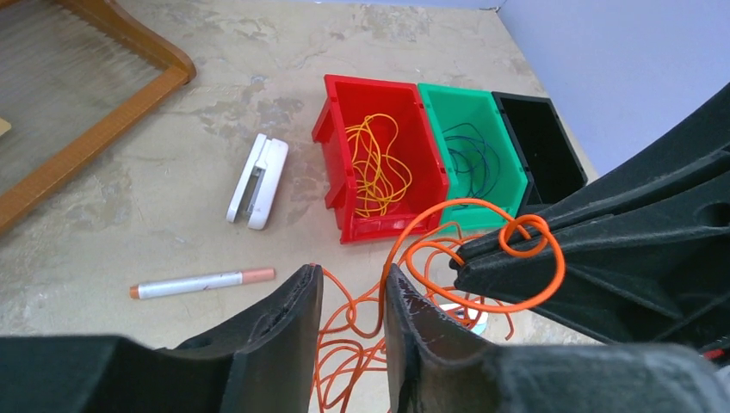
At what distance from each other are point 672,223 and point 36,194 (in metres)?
0.415

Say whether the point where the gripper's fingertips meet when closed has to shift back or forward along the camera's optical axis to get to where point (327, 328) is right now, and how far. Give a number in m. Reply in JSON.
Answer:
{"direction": "forward", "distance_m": 0.224}

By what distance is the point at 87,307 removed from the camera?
30.5cm

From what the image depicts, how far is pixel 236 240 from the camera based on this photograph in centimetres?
37.4

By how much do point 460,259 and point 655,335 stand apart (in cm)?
7.9

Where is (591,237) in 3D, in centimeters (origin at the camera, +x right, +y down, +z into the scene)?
(7.3, 0.9, 12.1)

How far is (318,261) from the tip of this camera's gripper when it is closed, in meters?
0.257

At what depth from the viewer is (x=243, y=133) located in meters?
0.426

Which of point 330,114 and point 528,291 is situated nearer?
point 528,291

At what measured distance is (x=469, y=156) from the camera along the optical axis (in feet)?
1.768

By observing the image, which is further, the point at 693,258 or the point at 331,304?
the point at 331,304

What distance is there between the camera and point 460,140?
0.549m

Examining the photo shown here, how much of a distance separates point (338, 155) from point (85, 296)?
0.859 feet

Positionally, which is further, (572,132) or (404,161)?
(572,132)

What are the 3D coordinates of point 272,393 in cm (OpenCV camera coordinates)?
(-1.8, 3.3, 6.6)

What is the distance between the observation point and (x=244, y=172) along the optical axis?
1.235ft

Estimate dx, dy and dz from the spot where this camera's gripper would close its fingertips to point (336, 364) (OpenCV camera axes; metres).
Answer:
(-0.026, 0.127, 0.214)

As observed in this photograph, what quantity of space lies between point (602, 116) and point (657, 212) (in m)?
0.666

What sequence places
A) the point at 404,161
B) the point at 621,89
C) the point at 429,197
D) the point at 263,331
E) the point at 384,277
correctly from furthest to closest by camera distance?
the point at 621,89
the point at 404,161
the point at 429,197
the point at 384,277
the point at 263,331

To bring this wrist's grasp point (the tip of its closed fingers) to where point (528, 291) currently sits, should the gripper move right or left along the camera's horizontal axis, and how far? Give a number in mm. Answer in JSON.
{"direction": "right", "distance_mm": 68}

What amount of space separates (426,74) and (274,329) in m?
0.583

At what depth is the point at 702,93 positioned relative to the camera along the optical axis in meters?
0.548

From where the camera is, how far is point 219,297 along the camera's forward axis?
1.138 ft

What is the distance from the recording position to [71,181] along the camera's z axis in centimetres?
33.7

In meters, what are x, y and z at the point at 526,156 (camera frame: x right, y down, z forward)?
(0.250, -0.086, 0.592)

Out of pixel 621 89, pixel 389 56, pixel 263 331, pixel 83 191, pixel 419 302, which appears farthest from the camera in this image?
pixel 621 89

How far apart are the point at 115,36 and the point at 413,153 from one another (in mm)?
359
